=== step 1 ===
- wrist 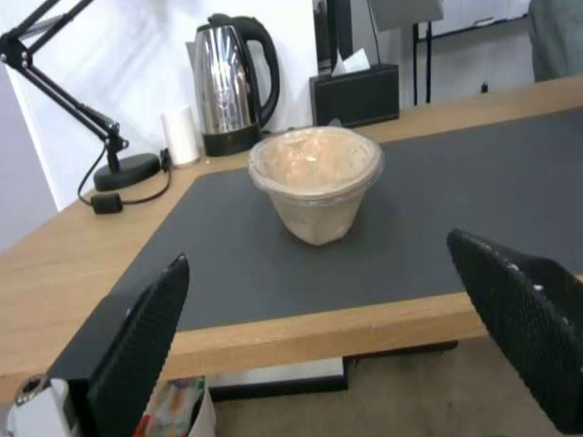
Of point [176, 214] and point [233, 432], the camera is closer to point [176, 214].
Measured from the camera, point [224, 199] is 19.6 inches away.
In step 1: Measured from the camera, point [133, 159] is 29.5 inches away.
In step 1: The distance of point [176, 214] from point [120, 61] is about 21.4 inches.
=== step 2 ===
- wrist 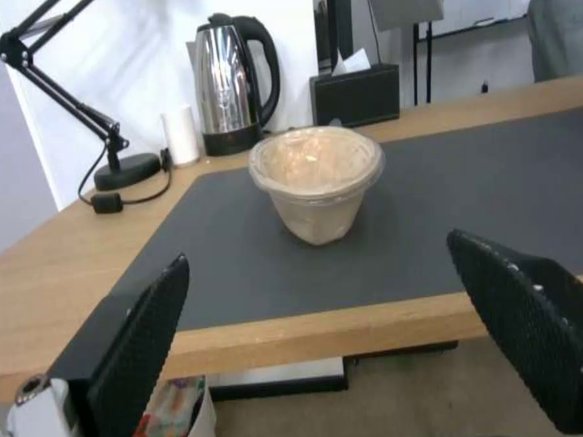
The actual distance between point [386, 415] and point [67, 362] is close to 48.2 inches.
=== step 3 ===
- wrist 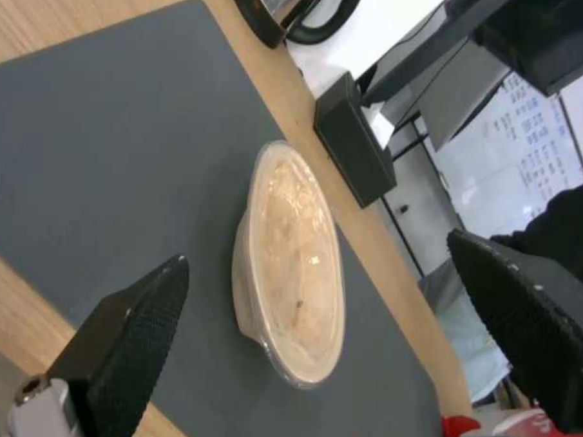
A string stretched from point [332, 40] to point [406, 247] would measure 102.0 inches.
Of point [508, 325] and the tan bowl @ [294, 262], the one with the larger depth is the tan bowl @ [294, 262].
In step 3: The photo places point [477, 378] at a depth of 45.8 inches.
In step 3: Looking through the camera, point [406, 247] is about 119.1 inches away.
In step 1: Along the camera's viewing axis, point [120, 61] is 32.7 inches out.
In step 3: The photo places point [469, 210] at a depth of 104.6 inches.
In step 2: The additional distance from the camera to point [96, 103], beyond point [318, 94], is 5.5 inches.
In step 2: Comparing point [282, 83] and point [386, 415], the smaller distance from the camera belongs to point [282, 83].
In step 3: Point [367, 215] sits 30.5 inches from the camera.
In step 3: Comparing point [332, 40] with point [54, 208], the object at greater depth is point [332, 40].
